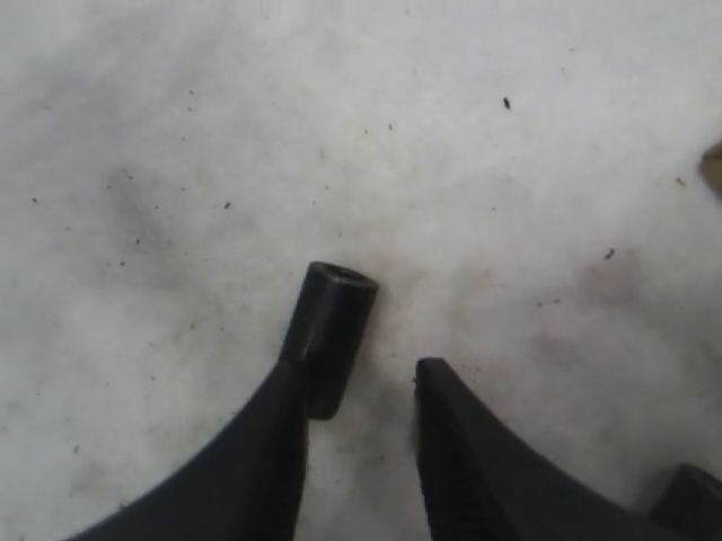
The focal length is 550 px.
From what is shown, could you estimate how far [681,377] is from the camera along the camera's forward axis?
0.131 metres

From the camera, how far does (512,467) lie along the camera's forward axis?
0.250 ft

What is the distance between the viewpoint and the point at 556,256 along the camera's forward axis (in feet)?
0.438

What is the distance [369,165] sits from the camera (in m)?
0.138

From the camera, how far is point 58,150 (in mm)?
149

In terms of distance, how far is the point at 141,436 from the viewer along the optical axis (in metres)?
0.148

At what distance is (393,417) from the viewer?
140 millimetres

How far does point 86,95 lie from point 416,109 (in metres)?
0.087

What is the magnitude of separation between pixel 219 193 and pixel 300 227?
0.076ft

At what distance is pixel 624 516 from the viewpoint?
0.211 feet

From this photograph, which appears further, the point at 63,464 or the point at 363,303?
the point at 63,464

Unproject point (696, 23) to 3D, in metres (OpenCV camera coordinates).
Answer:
(0.077, -0.051, 0.128)

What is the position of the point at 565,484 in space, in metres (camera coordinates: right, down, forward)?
(0.026, 0.031, 0.072)

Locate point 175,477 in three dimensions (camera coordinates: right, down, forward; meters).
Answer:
(-0.025, 0.031, 0.074)

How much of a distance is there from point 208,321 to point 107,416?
3.8 centimetres

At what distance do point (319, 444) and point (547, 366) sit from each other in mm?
60

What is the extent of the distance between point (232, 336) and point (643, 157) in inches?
4.32

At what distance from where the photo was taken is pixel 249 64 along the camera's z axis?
0.464 feet

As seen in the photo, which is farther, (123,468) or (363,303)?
(123,468)

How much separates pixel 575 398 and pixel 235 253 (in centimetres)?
9.2
